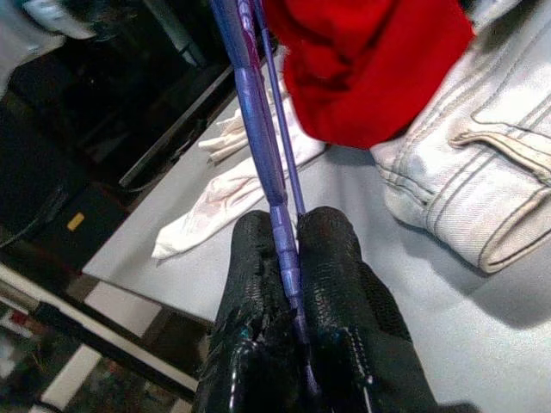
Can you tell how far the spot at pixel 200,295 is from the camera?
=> From the look of it, the spot at pixel 200,295 is 13.0 inches from the camera.
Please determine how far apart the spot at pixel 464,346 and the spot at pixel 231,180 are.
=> The distance of the spot at pixel 464,346 from the spot at pixel 231,180 is about 12.3 inches.
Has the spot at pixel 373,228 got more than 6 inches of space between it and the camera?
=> yes
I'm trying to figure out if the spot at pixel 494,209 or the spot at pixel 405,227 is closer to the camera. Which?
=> Comparing how far the spot at pixel 494,209 and the spot at pixel 405,227 are from the camera, the nearer is the spot at pixel 494,209.
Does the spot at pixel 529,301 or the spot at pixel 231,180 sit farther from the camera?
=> Depth comparison of the spot at pixel 529,301 and the spot at pixel 231,180: the farther is the spot at pixel 231,180.
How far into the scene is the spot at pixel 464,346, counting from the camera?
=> The distance from the camera to the spot at pixel 464,346 is 5.9 inches.
